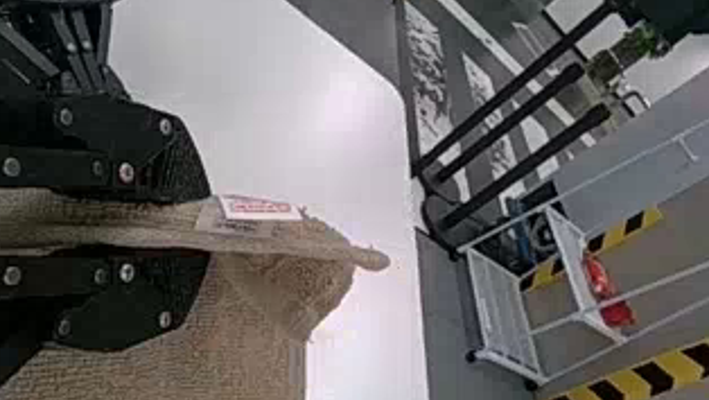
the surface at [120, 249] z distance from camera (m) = 0.17
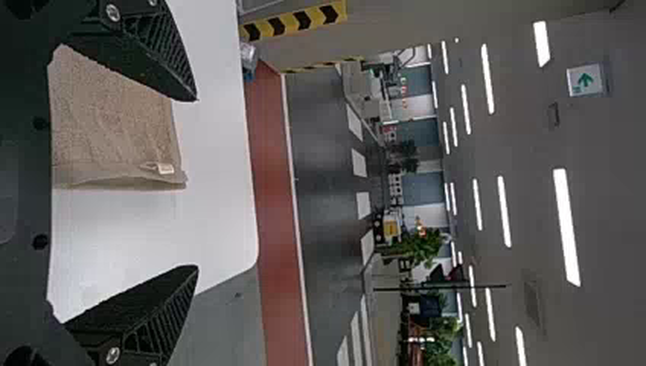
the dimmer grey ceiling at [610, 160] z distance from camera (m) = 2.70
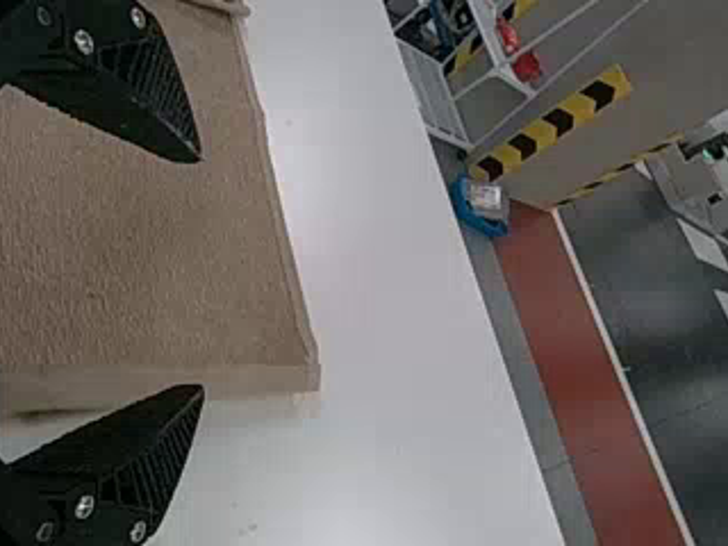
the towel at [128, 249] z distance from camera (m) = 0.25
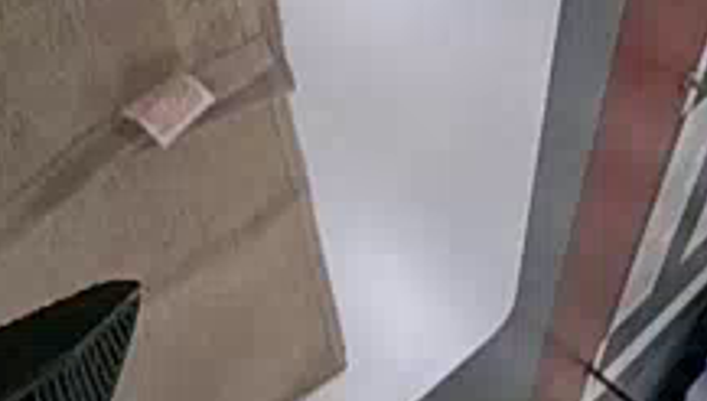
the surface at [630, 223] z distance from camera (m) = 4.02
